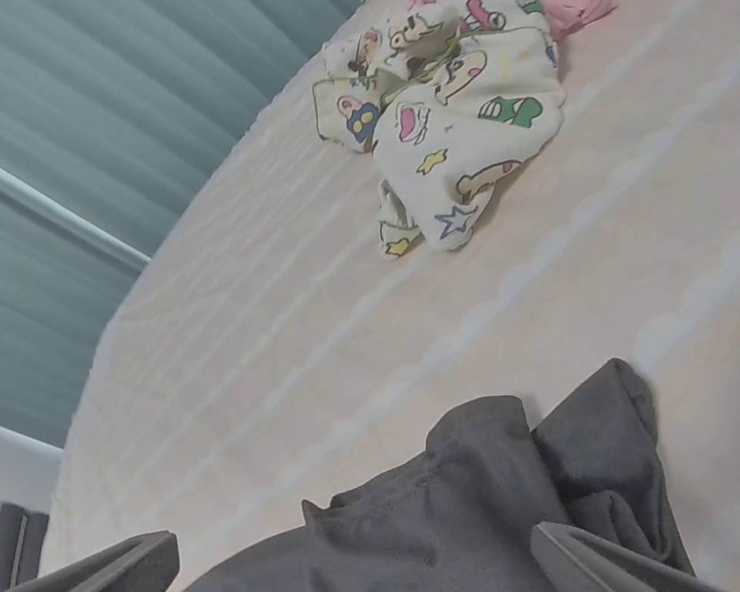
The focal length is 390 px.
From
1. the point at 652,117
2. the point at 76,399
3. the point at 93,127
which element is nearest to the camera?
the point at 652,117

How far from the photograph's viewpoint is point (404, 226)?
26.7cm

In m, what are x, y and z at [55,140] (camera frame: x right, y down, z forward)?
(-1.181, -0.631, 1.173)

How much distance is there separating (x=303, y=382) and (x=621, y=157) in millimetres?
265

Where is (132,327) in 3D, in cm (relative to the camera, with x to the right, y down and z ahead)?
(-62.2, 7.2, 90.9)

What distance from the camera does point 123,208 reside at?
142.2cm

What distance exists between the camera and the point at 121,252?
150.5 centimetres

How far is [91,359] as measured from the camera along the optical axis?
1.751 metres

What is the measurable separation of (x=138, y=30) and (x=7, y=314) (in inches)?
56.32

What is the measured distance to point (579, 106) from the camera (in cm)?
24.4

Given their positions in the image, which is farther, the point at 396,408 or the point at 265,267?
the point at 265,267

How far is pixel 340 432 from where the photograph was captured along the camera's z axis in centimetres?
24.1

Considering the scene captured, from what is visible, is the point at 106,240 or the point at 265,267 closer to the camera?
the point at 265,267

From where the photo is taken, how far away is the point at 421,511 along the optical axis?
16.0 cm

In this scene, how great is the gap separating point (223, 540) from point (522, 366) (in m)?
0.263

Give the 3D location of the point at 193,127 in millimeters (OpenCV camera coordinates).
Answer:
(-662, -662, 1358)

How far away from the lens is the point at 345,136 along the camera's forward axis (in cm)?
39.7

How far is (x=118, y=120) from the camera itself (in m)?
1.241

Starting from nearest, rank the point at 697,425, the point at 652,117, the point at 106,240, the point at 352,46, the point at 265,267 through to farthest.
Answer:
the point at 697,425, the point at 652,117, the point at 352,46, the point at 265,267, the point at 106,240

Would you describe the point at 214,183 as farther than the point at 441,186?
Yes

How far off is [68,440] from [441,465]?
1314mm

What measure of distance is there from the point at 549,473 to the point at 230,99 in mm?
1579

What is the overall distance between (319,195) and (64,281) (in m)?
1.691
